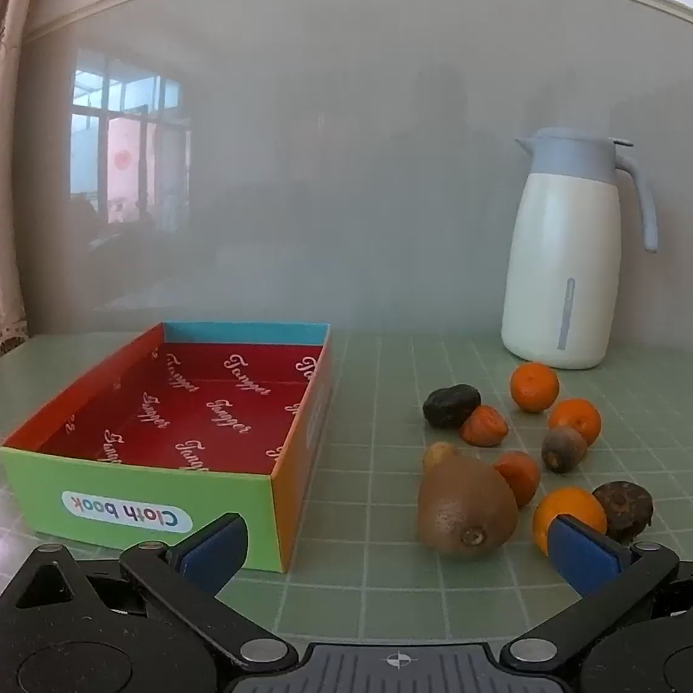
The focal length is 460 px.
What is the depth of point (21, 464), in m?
0.179
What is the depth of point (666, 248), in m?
0.551
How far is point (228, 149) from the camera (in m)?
0.504
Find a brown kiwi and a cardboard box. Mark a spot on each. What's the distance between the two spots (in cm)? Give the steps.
Brown kiwi: at (463, 505), depth ~ 21.3 cm
Cardboard box: at (153, 512), depth ~ 19.2 cm
Gap across the image ~ 14.6 cm
Depth gap = 21.3 - 19.2 = 2.1 cm
Total distance = sqrt(gap across the image**2 + depth gap**2) = sqrt(14.6**2 + 2.1**2) = 14.8 cm
